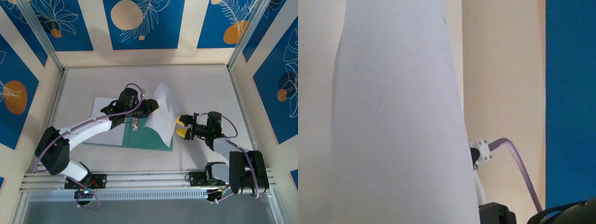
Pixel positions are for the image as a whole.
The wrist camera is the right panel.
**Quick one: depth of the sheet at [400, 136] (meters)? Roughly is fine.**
0.07 meters

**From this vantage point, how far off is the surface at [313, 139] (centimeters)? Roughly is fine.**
31 centimeters

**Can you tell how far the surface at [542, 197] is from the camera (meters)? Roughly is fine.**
0.64 meters

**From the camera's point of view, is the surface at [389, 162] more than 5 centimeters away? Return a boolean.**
true

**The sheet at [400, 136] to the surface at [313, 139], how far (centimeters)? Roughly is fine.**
27 centimeters

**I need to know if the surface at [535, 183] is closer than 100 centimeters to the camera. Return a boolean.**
true

